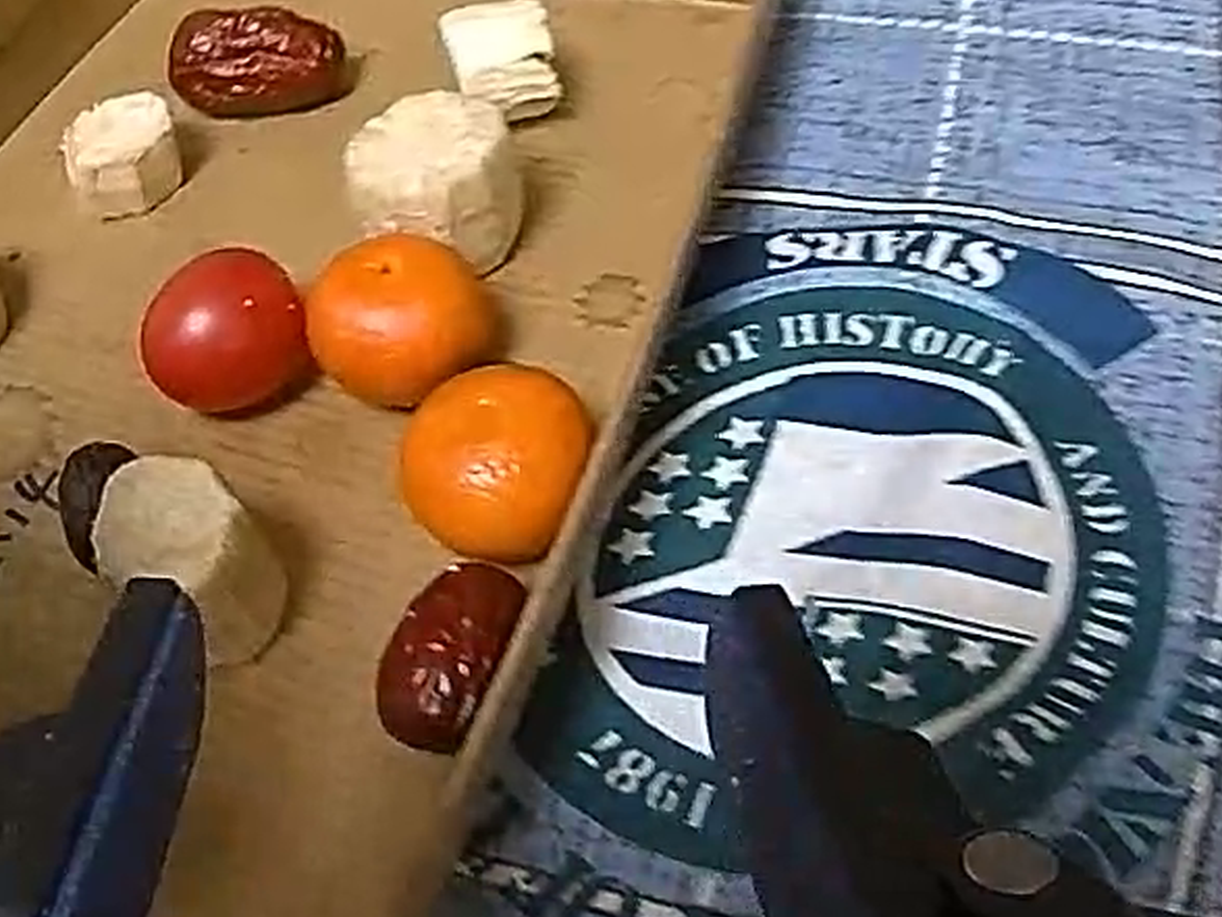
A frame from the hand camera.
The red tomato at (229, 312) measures 3.2 centimetres across.
